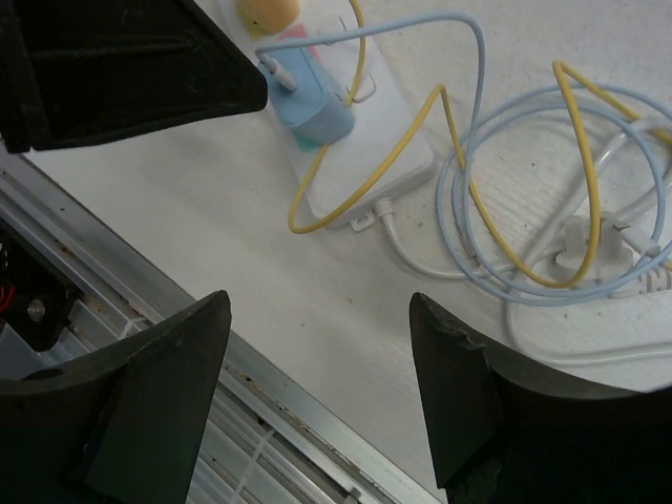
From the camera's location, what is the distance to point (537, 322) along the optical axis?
0.230 meters

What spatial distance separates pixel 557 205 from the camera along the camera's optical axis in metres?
0.227

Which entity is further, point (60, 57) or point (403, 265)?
point (403, 265)

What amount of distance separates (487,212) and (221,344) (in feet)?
0.560

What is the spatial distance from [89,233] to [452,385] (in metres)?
0.362

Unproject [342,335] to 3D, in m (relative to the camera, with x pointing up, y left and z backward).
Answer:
(-0.051, -0.004, -0.270)

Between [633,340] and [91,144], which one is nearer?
[91,144]

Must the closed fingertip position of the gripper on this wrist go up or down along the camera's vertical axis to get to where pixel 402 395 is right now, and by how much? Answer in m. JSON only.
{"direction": "down", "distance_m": 0.069}

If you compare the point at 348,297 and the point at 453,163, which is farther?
the point at 348,297

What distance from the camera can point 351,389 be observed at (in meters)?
0.267

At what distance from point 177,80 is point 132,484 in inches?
4.59

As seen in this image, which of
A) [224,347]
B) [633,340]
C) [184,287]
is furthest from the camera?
[184,287]

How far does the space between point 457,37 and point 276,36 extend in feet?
0.365

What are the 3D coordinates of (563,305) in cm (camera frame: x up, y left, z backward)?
(-2.5, -12.0, -21.6)

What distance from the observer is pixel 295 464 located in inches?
11.22

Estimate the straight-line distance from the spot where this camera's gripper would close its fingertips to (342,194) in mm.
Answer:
104

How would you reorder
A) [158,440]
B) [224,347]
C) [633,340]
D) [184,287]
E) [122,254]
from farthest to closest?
[122,254] > [184,287] > [633,340] > [224,347] > [158,440]

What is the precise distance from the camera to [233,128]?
30.0 cm

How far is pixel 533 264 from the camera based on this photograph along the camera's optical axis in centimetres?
23.0

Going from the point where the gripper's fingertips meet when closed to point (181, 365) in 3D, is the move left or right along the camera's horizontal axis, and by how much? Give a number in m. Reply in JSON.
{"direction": "left", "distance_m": 0.034}

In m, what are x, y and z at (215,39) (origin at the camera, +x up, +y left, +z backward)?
(0.073, 0.040, -0.136)

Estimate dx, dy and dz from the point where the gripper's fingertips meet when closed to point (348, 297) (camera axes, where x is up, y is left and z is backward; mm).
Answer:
(-9, -14, -119)

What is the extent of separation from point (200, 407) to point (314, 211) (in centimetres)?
14.8

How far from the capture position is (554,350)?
8.93 inches

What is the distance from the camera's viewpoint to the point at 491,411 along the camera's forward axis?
7.3cm

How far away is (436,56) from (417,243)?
115 millimetres

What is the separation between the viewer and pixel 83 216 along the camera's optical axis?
363 mm
